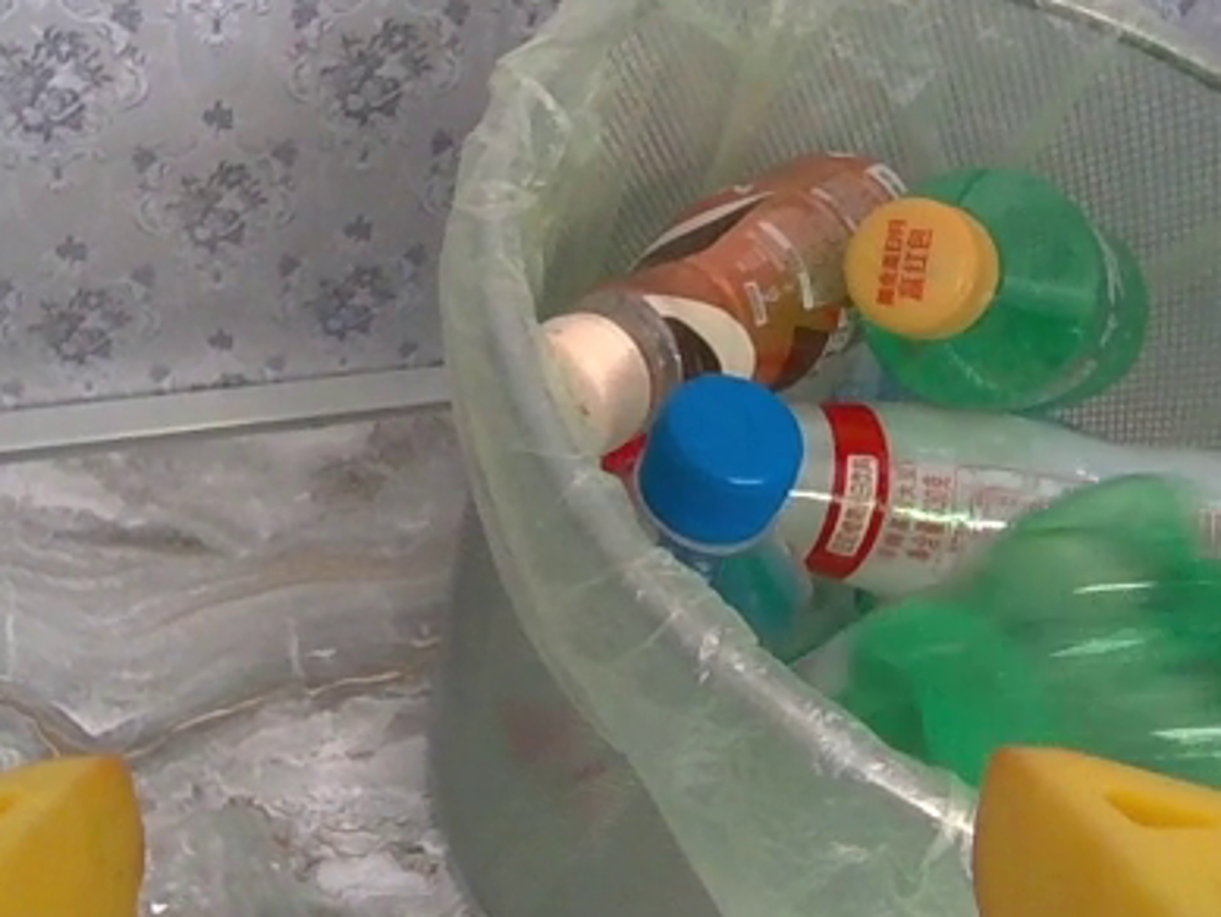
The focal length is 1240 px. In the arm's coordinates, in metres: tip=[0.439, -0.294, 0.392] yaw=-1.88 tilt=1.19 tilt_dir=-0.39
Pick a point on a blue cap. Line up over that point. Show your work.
Blue cap: pixel (729, 463)
Going straight down, the gripper lands: below the picture
Gap right in the picture ≈ 0.054 m
Gap up in the picture ≈ 0.108 m
Picture right, in the arm's axes = (cos(yaw), sin(yaw)) = (cos(-1.88), sin(-1.88)) = (-0.304, -0.953)
Picture up, in the arm's axes = (-sin(yaw), cos(yaw)) = (0.953, -0.304)
Move = gap right × picture right + gap up × picture up = 0.054 × (-0.304, -0.953) + 0.108 × (0.953, -0.304) = (0.087, -0.084) m
Goal = tip + move = (0.439, -0.294) + (0.087, -0.084) = (0.526, -0.378) m
Distance to move = √(0.087² + (-0.084)²) = 0.121 m
Lined up to begin with (within 0.02 m)? 0.121 ≥ 0.02, so no
